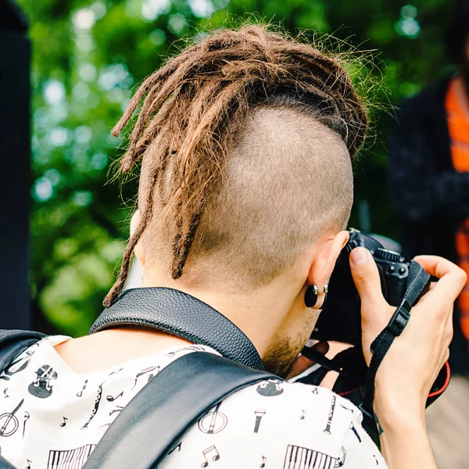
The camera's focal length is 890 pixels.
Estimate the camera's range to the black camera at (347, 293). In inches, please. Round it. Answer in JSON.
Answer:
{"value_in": 30}
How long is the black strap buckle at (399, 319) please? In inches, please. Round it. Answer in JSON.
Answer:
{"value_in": 1}
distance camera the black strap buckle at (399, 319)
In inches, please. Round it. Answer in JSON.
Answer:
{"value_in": 28}
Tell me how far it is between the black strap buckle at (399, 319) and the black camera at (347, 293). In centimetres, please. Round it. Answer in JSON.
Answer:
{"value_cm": 6}
